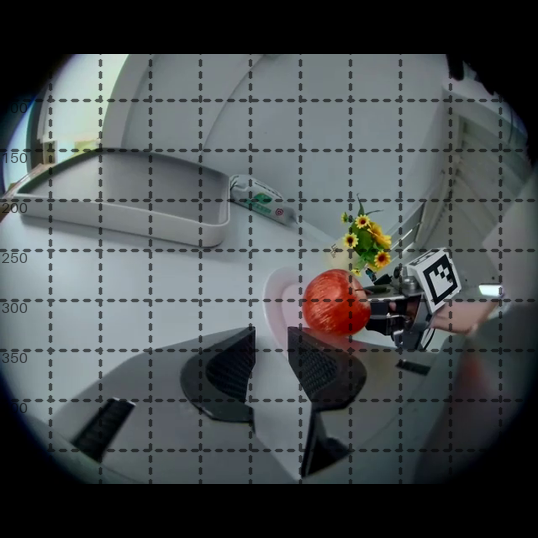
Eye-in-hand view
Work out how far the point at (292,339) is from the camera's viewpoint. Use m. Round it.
Approx. 0.10 m.

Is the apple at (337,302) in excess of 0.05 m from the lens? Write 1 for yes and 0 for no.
1

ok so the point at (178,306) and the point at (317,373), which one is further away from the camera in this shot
The point at (178,306).

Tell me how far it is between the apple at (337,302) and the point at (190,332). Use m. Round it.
Approx. 0.13 m.

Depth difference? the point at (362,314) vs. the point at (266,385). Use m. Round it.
Approx. 0.03 m.

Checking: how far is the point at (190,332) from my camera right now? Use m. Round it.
Approx. 0.08 m.

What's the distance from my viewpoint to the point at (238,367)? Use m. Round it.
Approx. 0.08 m.

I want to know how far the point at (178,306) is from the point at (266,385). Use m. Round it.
Approx. 0.10 m.

